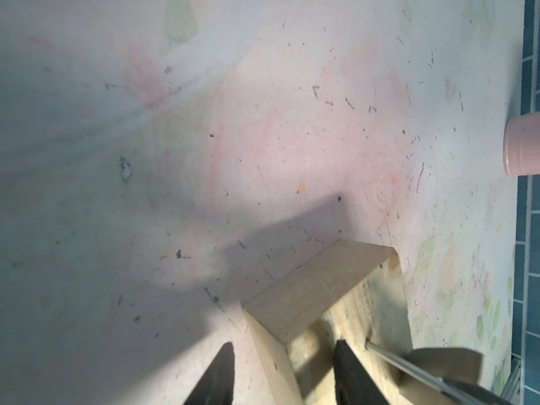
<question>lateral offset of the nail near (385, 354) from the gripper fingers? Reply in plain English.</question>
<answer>Centering the tool tip on the nail near (385, 354) calls for a sideways translation of 4.6 centimeters to the right.</answer>
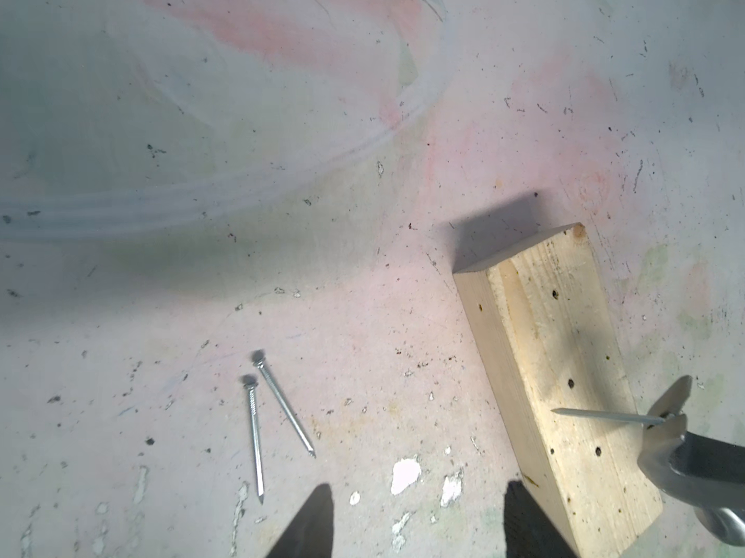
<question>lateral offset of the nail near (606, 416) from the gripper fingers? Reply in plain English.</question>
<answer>Centering the tool tip on the nail near (606, 416) calls for a sideways translation of 11.6 centimeters to the right.</answer>
